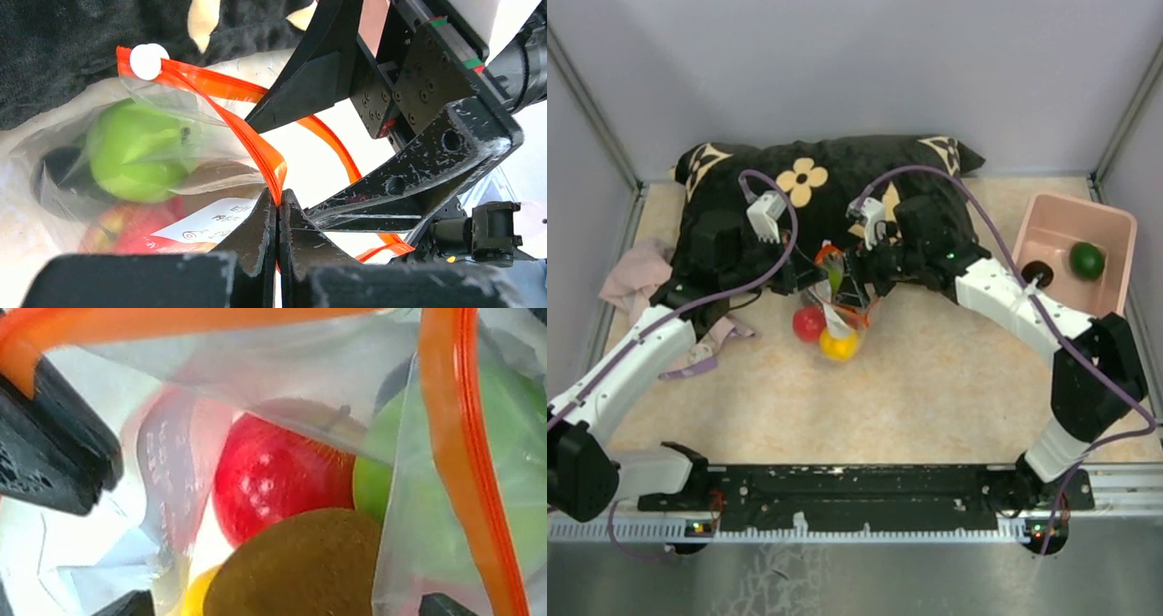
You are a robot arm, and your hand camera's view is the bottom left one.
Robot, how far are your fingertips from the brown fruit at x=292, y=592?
Roughly 3 centimeters

